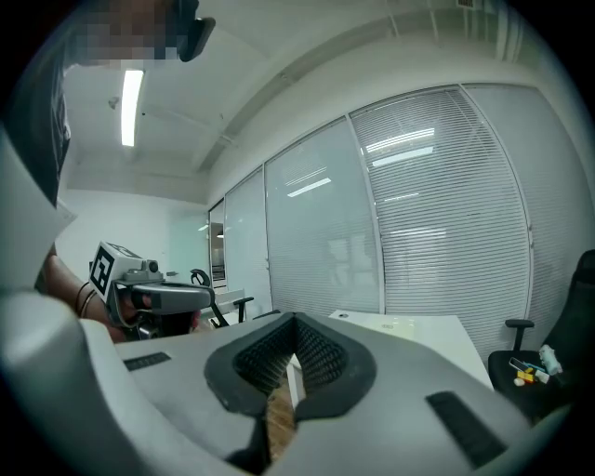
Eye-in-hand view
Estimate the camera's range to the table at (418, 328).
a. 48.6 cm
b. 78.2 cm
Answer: a
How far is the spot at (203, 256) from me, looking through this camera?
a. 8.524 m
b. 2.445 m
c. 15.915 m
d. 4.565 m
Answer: b
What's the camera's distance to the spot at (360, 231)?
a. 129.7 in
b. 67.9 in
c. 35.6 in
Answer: c
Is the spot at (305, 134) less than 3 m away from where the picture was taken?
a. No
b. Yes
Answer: b
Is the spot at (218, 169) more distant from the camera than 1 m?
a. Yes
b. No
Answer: a
